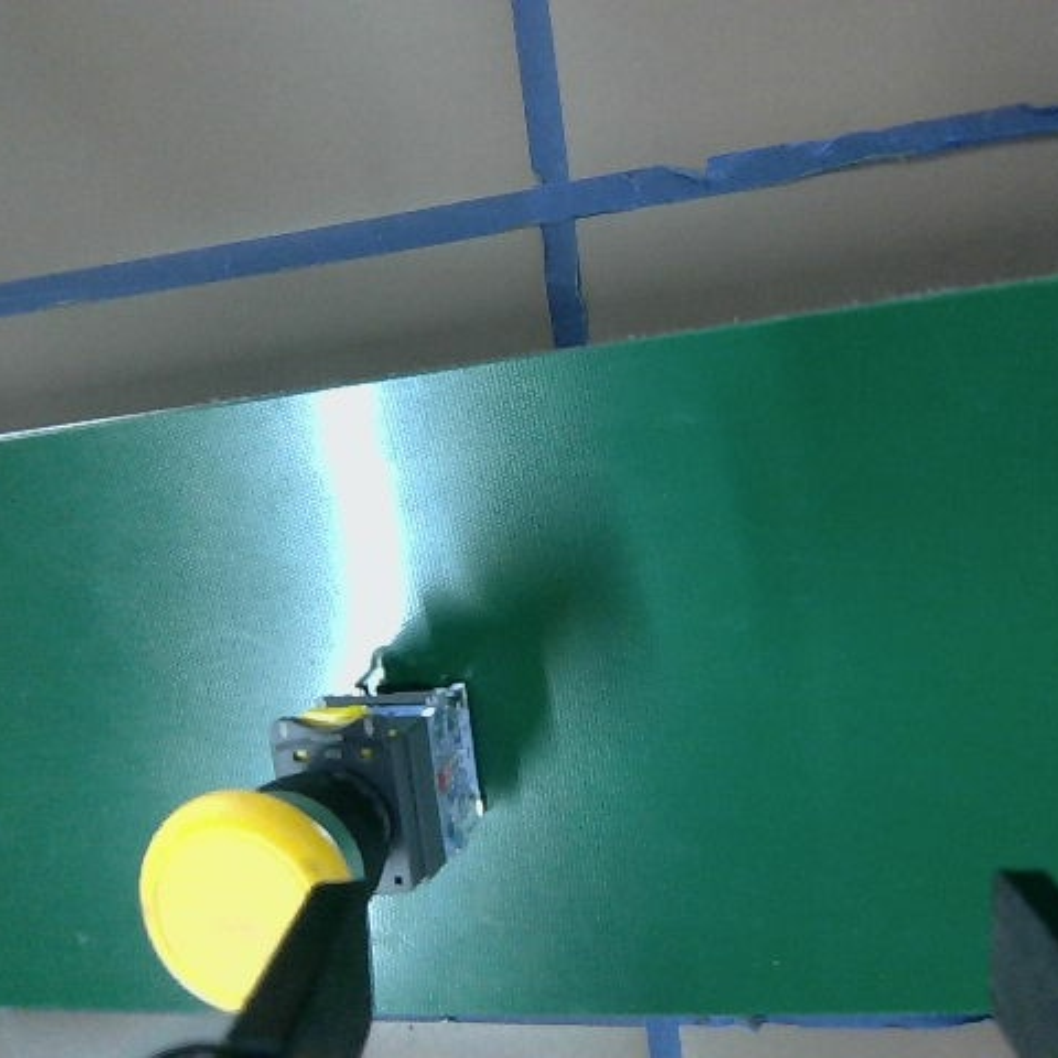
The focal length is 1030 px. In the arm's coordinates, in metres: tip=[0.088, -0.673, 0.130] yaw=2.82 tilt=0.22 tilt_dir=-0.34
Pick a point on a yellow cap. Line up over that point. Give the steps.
Yellow cap: at (232, 865)
Where the gripper would land: (715, 764)
Error right in the image ≈ -0.081 m
Error up in the image ≈ -0.004 m
Image right, in the arm's axes = (cos(yaw), sin(yaw)) = (cos(2.82), sin(2.82)) = (-0.949, 0.316)
Image up, in the arm's axes = (-sin(yaw), cos(yaw)) = (-0.316, -0.949)
Move = error right × image right + error up × image up = -0.081 × (-0.949, 0.316) + (-0.004) × (-0.316, -0.949) = (0.078, -0.022) m
New position = tip + move = (0.088, -0.673) + (0.078, -0.022) = (0.166, -0.695) m
Distance to move = √(0.078² + (-0.022)²) = 0.081 m
Already lined up (within 0.02 m)? 0.081 ≥ 0.02, so no
